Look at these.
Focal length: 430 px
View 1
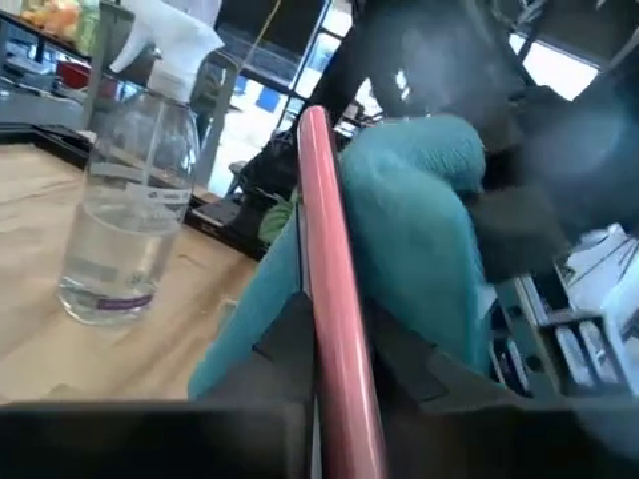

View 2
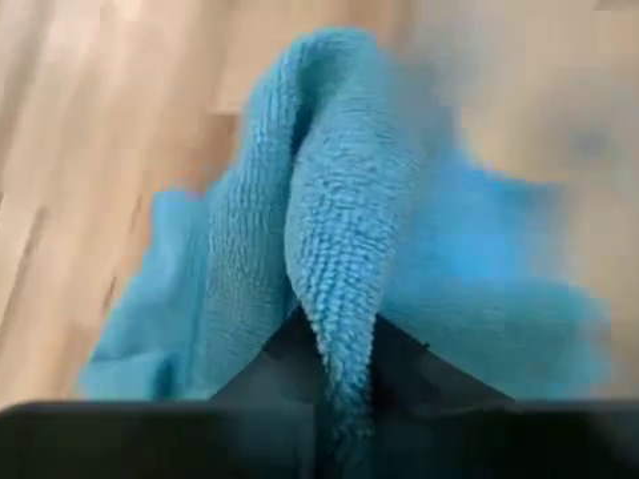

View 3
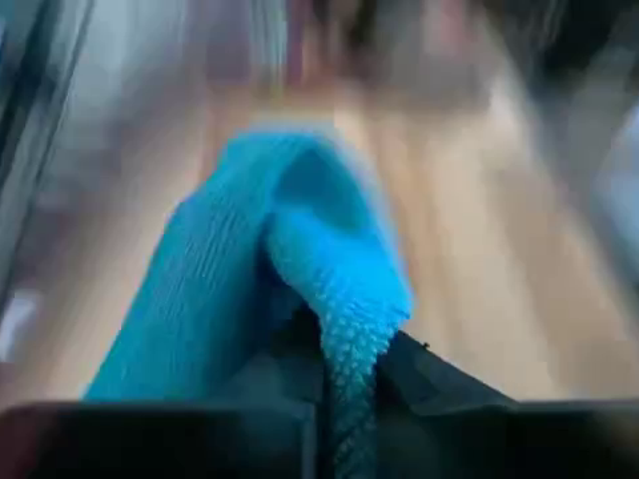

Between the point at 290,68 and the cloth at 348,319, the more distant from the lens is the point at 290,68.
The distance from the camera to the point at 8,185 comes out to 26 cm.
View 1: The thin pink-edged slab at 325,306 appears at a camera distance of 9 cm.
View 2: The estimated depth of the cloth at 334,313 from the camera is 9 cm.
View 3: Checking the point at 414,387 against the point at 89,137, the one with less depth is the point at 414,387.
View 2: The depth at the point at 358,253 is 10 cm.
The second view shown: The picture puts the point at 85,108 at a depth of 29 cm.
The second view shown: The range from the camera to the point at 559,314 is 16 cm.
